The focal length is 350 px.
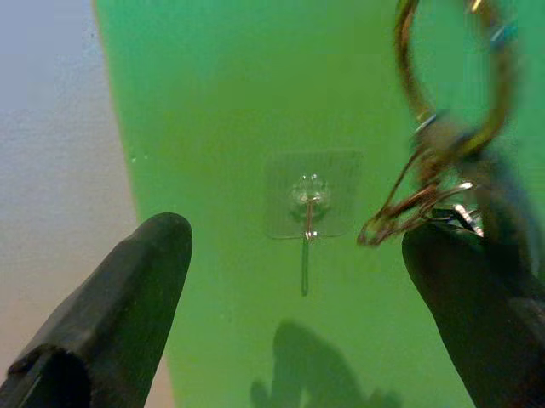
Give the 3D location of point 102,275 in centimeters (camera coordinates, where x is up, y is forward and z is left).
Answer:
(-1.4, 6.7, 3.3)

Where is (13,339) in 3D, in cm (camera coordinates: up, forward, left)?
(-9.9, 25.0, 18.9)

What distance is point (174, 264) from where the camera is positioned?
8.6cm

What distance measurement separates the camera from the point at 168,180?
19.4cm

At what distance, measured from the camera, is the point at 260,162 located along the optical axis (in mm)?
192

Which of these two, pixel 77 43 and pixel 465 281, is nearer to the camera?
pixel 465 281

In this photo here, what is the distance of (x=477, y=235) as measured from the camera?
84 millimetres

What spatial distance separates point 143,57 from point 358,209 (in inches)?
5.66

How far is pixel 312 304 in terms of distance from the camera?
0.821 feet

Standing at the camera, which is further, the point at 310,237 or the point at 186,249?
the point at 310,237

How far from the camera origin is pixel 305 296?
0.245m

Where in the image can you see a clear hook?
(308, 205)

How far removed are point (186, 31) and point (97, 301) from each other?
0.135 meters

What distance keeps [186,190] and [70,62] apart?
8.3 cm

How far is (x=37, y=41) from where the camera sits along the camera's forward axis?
15.6cm

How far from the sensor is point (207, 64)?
16.4 cm

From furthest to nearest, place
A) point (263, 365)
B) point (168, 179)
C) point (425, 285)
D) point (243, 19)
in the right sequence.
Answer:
point (263, 365), point (168, 179), point (243, 19), point (425, 285)

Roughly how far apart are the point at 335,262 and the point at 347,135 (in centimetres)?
8.8
